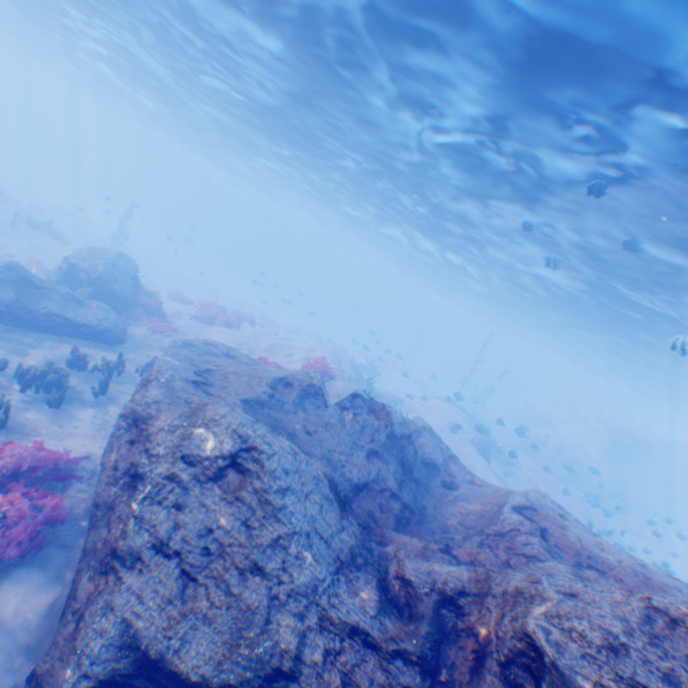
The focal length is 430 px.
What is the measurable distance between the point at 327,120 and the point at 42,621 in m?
20.2

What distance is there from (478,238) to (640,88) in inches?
638

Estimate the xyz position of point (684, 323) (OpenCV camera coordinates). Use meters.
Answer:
(16.21, -0.97, 21.02)

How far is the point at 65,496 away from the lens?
293 inches

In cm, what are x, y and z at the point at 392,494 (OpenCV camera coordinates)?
(95, 300, 865)

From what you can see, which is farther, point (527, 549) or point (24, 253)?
point (24, 253)

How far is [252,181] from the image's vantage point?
4990 centimetres

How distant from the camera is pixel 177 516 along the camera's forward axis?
5.83 m

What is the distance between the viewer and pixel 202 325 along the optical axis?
21.3 m

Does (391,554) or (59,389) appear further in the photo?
(59,389)

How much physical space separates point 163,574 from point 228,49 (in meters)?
20.1

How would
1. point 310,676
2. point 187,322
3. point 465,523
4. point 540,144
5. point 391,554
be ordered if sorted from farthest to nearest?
point 187,322, point 540,144, point 465,523, point 391,554, point 310,676

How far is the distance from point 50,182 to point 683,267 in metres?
74.4

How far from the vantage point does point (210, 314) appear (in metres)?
22.9

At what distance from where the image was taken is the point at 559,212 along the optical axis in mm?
16573

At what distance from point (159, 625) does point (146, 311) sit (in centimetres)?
1649

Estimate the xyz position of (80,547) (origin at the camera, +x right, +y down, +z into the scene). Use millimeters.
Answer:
(-4191, 3218, 6734)

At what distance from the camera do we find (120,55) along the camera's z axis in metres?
27.9

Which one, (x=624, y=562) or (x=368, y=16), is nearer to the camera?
(x=624, y=562)

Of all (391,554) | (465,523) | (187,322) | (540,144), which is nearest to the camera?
(391,554)

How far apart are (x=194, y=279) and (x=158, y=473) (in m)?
45.7

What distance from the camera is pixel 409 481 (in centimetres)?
953

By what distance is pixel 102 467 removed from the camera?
24.1 feet
